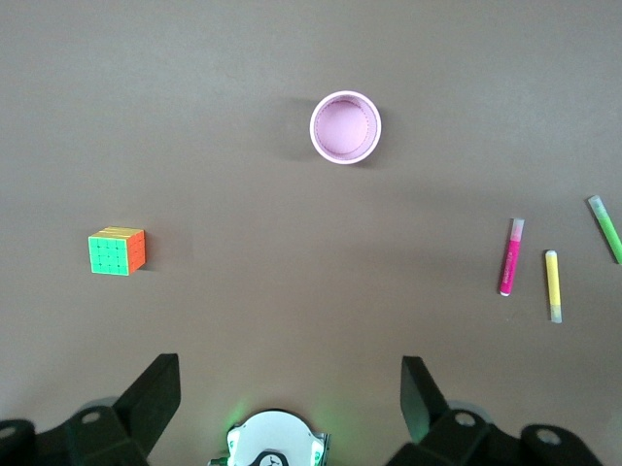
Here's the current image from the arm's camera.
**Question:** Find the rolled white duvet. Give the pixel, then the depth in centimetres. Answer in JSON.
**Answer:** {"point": null, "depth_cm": null}

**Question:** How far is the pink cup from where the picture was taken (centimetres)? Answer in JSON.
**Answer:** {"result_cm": 55.8}

